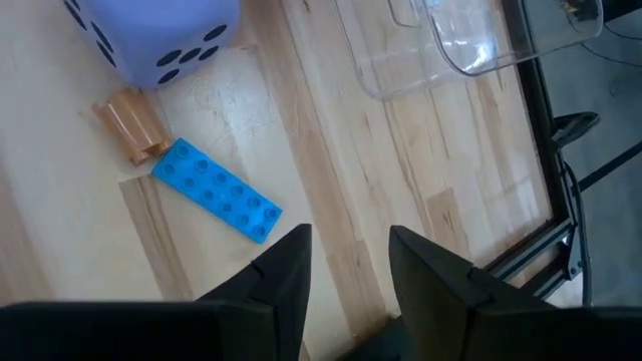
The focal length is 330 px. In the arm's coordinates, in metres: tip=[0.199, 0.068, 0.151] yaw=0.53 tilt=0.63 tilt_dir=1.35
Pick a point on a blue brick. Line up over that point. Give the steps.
Blue brick: pixel (186, 168)
Where the gripper would land: (243, 222)
Error right in the image ≈ -0.042 m
Error up in the image ≈ 0.039 m
Image right, in the arm's axes = (cos(yaw), sin(yaw)) = (cos(0.53), sin(0.53)) = (0.863, 0.506)
Image up, in the arm's axes = (-sin(yaw), cos(yaw)) = (-0.506, 0.863)
Move = error right × image right + error up × image up = -0.042 × (0.863, 0.506) + 0.039 × (-0.506, 0.863) = (-0.056, 0.012) m
Goal = tip + move = (0.199, 0.068) + (-0.056, 0.012) = (0.143, 0.080) m
Distance to move = √((-0.056)² + 0.012²) = 0.057 m
Lined up to begin with (within 0.02 m)? 0.057 ≥ 0.02, so no
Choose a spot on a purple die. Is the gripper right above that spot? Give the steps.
Purple die: pixel (156, 36)
Where the gripper would land: (243, 222)
Error right in the image ≈ -0.063 m
Error up in the image ≈ 0.100 m
Image right, in the arm's axes = (cos(yaw), sin(yaw)) = (cos(0.53), sin(0.53)) = (0.863, 0.506)
Image up, in the arm's axes = (-sin(yaw), cos(yaw)) = (-0.506, 0.863)
Move = error right × image right + error up × image up = -0.063 × (0.863, 0.506) + 0.100 × (-0.506, 0.863) = (-0.105, 0.054) m
Goal = tip + move = (0.199, 0.068) + (-0.105, 0.054) = (0.094, 0.122) m
Distance to move = √((-0.105)² + 0.054²) = 0.118 m
Lined up (within 0.02 m)? 0.118 ≥ 0.02, so no
